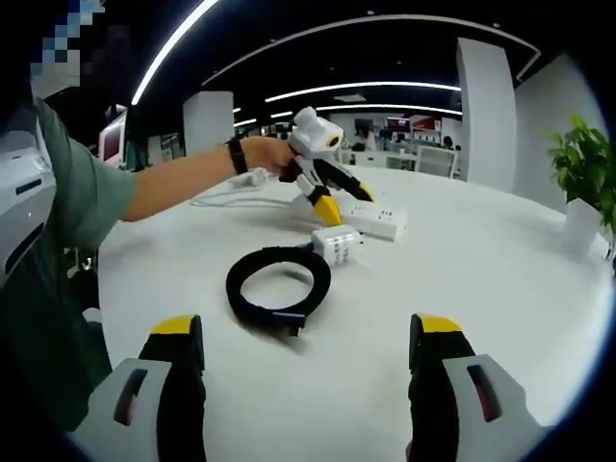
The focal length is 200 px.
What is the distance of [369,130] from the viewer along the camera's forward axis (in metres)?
3.695

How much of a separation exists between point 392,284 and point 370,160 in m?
2.429

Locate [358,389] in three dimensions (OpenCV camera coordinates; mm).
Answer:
(34, 105, 102)

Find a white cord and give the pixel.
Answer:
[236, 201]

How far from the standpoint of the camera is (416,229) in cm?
31.5

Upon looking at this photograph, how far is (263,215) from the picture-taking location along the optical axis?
405mm

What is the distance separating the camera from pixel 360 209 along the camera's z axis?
1.035 feet

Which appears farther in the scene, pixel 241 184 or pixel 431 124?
pixel 431 124

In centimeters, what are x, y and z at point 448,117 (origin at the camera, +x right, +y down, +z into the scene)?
(373.6, -300.9, 381.8)

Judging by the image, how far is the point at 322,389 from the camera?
0.105 meters

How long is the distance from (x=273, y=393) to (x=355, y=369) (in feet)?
0.194

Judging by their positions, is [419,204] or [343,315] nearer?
[343,315]

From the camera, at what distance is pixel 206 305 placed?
178 millimetres

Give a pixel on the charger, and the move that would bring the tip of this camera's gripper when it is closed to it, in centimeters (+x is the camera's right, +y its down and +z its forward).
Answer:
(337, 243), offset (2.0, -4.2, 8.5)

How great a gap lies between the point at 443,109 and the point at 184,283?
591.8 cm

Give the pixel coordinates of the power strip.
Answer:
(377, 219)

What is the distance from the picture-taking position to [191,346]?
0.230 feet

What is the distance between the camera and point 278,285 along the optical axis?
20.9 cm

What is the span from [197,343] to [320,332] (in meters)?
0.100

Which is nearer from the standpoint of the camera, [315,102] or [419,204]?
[419,204]
